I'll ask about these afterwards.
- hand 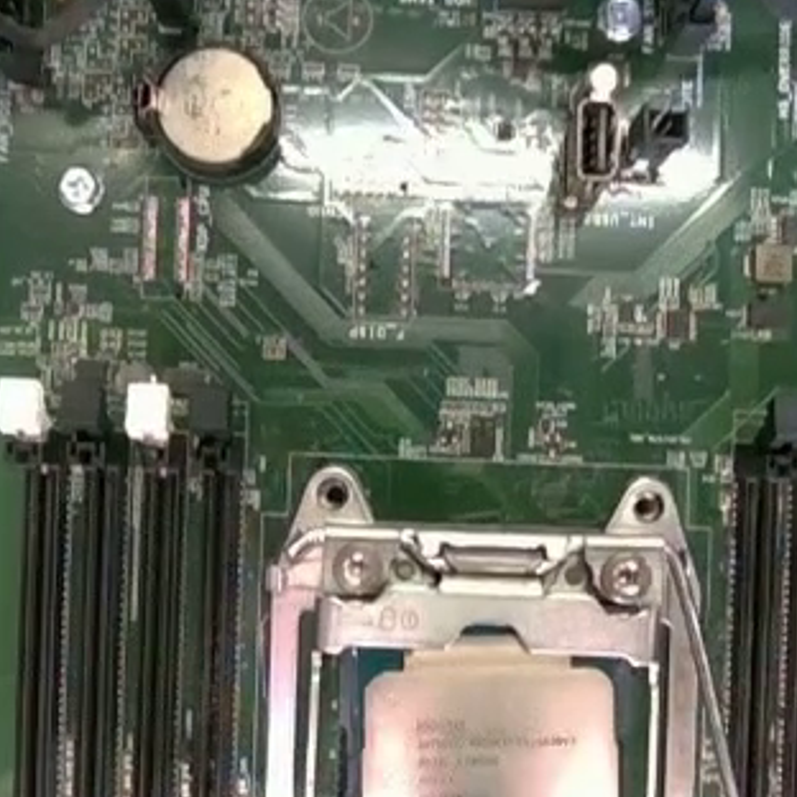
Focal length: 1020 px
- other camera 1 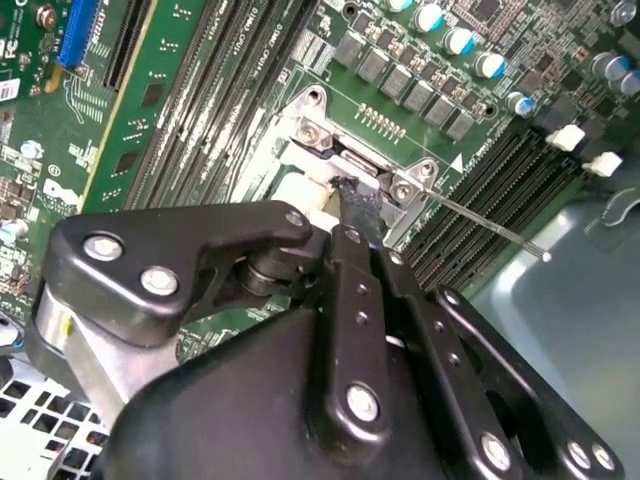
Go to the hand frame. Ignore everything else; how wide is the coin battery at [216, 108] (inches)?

0.9 inches wide.

